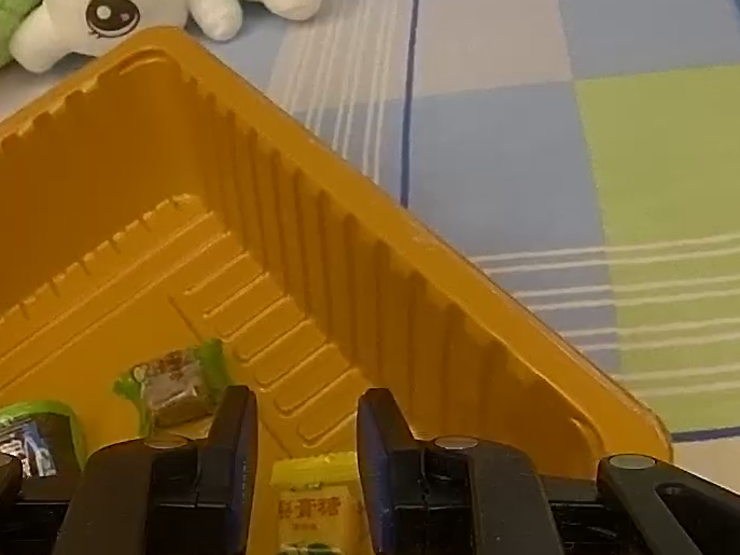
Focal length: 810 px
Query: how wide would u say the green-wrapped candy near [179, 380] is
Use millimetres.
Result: 25mm
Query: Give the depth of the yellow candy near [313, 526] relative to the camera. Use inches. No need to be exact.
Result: 8in
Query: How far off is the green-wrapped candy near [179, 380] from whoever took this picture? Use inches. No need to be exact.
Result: 10in
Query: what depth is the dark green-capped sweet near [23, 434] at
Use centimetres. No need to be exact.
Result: 26cm
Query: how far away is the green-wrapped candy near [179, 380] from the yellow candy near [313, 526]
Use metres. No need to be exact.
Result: 0.07m
